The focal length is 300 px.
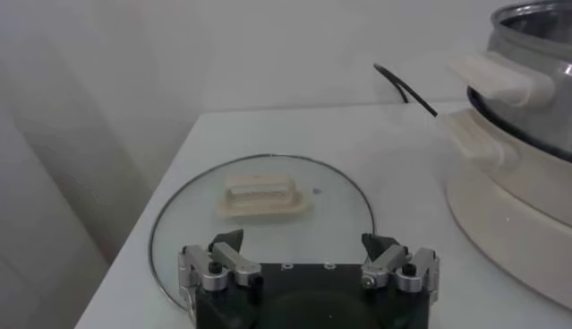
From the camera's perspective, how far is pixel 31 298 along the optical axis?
1.765 ft

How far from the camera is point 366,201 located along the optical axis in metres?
0.40

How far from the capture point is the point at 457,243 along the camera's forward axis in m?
0.34

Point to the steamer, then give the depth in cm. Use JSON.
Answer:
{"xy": [527, 116], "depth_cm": 24.1}

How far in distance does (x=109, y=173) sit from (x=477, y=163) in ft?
2.58

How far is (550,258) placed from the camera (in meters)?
0.26

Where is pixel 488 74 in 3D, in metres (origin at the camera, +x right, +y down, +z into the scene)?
(0.166, -0.073, 0.239)

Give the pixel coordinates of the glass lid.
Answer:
[260,202]

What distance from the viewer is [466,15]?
0.54 metres

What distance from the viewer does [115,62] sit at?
1.939 feet

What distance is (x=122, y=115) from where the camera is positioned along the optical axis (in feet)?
2.15

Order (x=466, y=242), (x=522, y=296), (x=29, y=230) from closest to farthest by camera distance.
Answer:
1. (x=522, y=296)
2. (x=466, y=242)
3. (x=29, y=230)

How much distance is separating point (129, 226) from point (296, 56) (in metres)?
0.67

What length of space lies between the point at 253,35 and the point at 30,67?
1.504ft

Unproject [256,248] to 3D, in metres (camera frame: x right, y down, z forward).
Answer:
(-0.035, 0.099, 0.346)

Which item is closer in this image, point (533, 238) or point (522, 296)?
point (533, 238)

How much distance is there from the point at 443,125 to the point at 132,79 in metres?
0.59

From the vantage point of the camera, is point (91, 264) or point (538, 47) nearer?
point (538, 47)

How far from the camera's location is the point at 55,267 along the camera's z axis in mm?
590
